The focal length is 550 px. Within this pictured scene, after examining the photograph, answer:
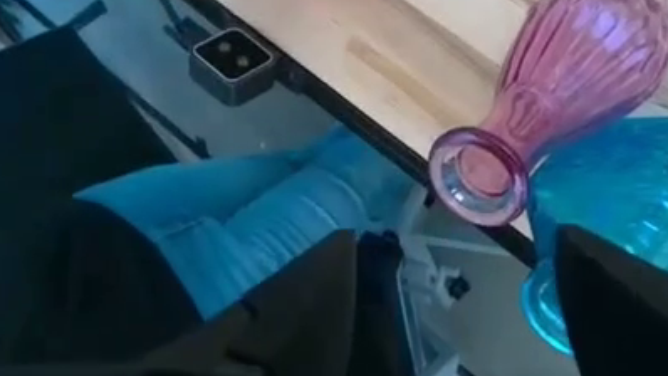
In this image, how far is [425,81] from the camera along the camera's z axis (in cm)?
33.9

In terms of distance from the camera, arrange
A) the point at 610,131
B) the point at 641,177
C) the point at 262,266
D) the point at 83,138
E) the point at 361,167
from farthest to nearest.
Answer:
the point at 83,138
the point at 361,167
the point at 262,266
the point at 610,131
the point at 641,177

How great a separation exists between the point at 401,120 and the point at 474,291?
51.49 inches

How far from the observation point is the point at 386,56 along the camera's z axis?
1.144 feet

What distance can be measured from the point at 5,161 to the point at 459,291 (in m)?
1.760

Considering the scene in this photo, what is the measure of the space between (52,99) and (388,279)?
181.8cm

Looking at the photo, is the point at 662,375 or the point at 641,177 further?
the point at 641,177

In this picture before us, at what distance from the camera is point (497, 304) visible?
60.96 inches

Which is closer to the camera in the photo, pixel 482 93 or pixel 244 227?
pixel 482 93

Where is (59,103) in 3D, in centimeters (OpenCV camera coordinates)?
(-111.0, -35.1, 235.7)

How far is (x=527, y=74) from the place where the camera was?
8.12 inches

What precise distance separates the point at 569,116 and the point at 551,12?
0.158 ft

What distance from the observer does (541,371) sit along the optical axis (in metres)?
1.581

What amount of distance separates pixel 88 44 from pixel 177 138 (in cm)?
57.0

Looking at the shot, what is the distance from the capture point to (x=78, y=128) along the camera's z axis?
235.8cm

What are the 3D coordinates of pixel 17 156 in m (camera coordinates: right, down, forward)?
(-1.196, -0.124, 2.233)

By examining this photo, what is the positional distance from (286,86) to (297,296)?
0.360 m

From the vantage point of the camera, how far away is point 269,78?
1.327 feet

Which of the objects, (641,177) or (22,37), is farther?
(22,37)

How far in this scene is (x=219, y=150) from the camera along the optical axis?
87.14 inches

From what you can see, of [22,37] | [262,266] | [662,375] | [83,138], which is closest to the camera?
[662,375]

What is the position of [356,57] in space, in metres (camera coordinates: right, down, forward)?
(0.016, -0.089, 0.367)

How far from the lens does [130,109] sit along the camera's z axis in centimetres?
247.0
